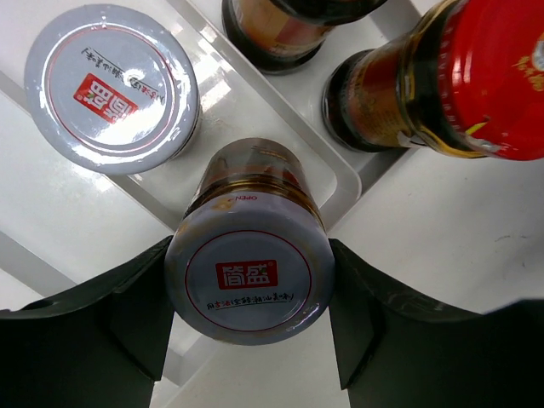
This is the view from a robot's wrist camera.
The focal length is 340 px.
How far apart are the jar at 246,272 and the red bottle at 426,86 in real space, point to point, in cm? -> 9.3
Is the jar at 246,272 nearer to the camera than the tray at 346,188, or the other way round? -> jar
How far is the red bottle at 426,86 from where the picture was taken, in cm? -> 12.2
Please tell me the depth of the point at 125,355 as seen from the camera. (in cm) -> 8.8
i need the depth for the point at 456,137
(in cm) -> 12.1
